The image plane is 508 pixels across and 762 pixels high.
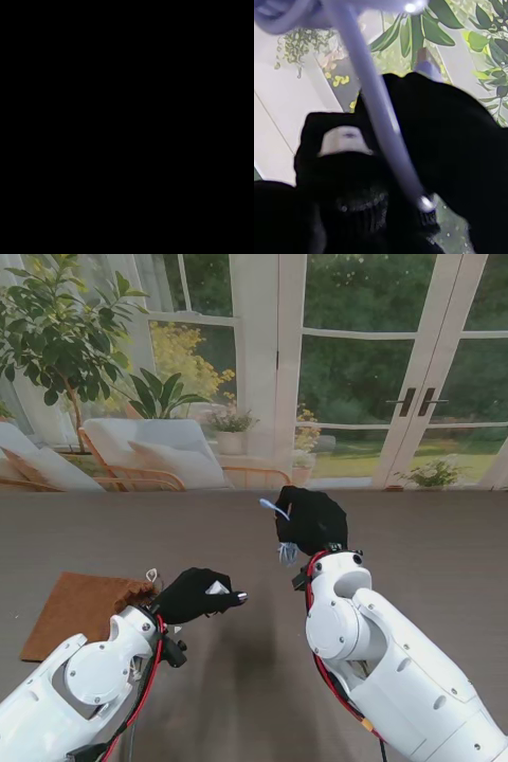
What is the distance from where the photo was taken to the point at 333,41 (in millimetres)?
431

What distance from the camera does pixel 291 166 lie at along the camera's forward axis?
408 mm

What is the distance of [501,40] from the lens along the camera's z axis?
0.59 meters

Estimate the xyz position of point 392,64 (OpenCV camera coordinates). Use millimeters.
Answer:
(12, -82, 480)

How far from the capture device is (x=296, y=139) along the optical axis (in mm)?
411

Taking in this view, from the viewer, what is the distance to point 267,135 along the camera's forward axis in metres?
0.39

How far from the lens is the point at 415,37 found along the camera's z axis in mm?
497

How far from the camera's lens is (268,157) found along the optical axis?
394 millimetres

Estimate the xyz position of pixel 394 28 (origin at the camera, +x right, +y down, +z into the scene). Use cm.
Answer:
(1.4, -12.9, 47.8)

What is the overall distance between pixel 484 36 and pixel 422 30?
114mm

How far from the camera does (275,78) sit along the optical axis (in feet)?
1.29

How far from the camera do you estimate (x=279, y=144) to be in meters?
0.40

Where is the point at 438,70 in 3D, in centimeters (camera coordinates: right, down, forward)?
(7.5, -7.8, 52.1)
